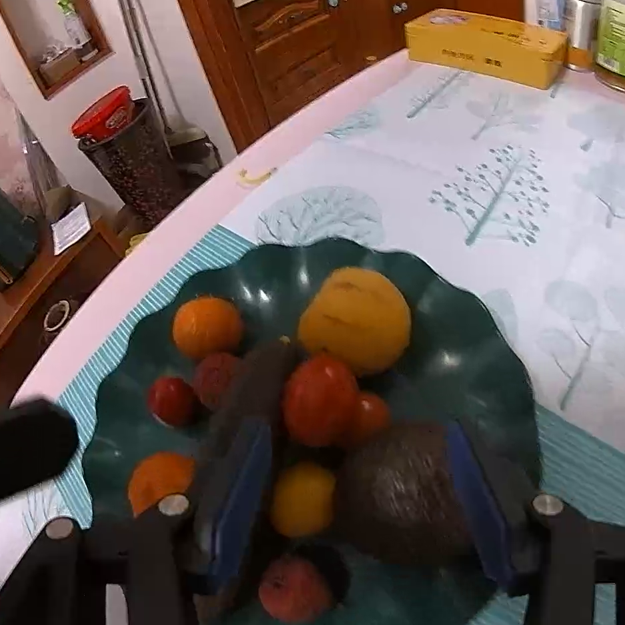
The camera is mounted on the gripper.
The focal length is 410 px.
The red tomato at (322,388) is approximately 3 centimetres in width.
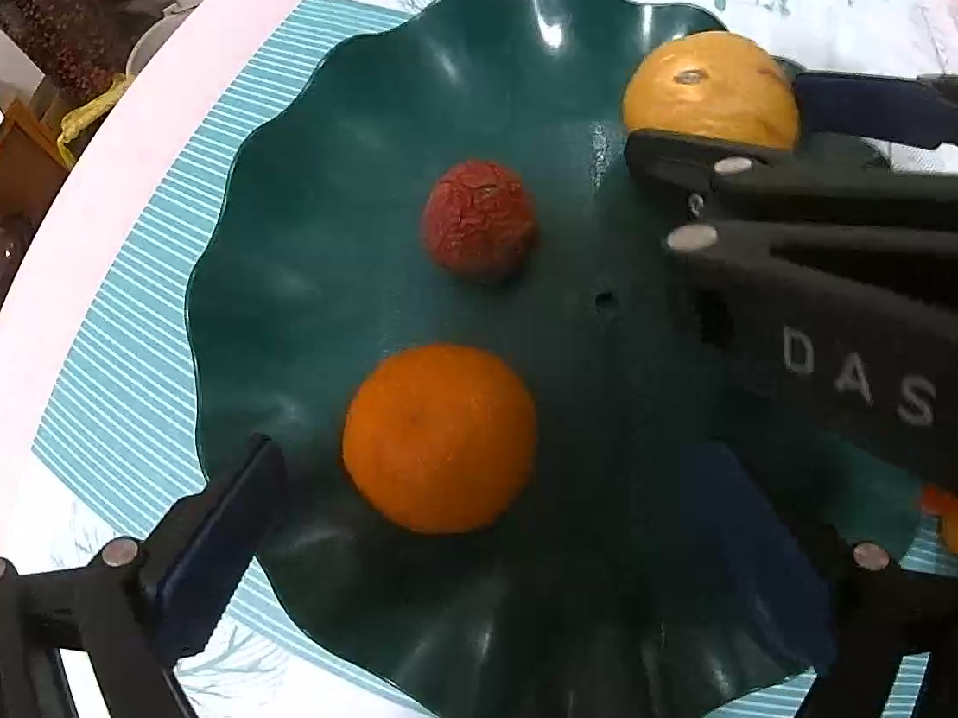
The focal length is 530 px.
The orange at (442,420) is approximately 4 centimetres in width.
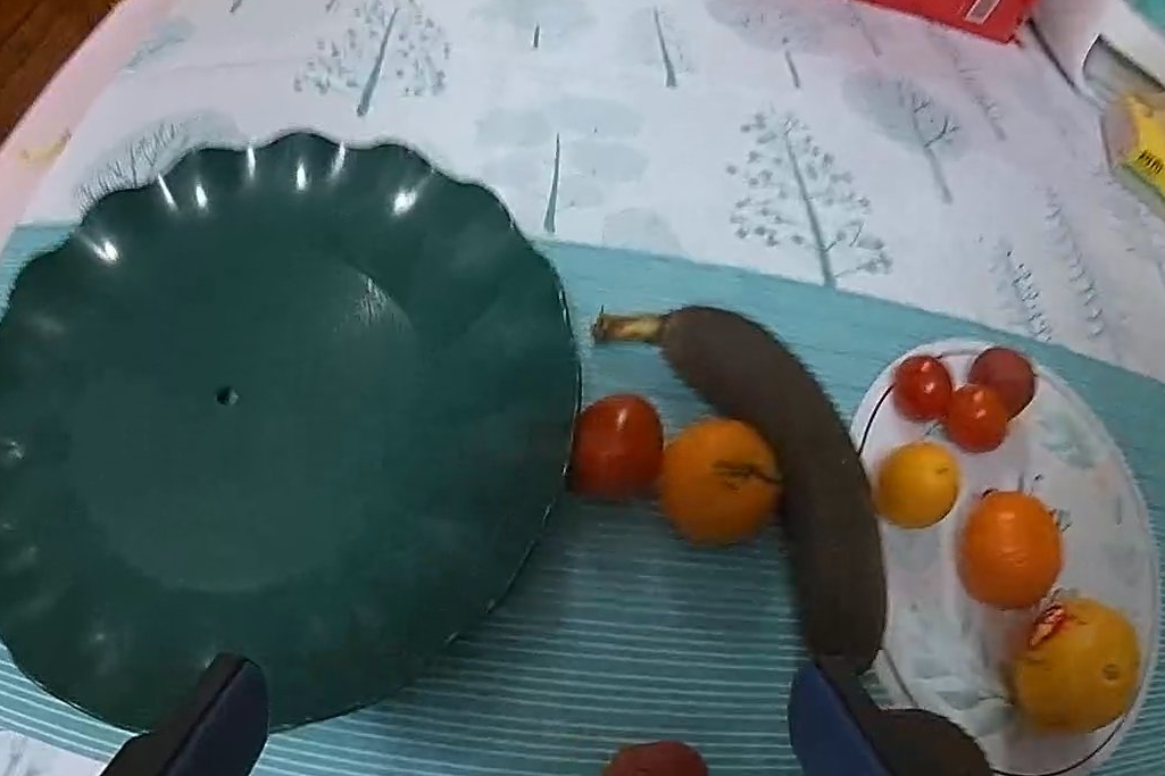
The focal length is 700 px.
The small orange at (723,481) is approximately 4 centimetres in width.
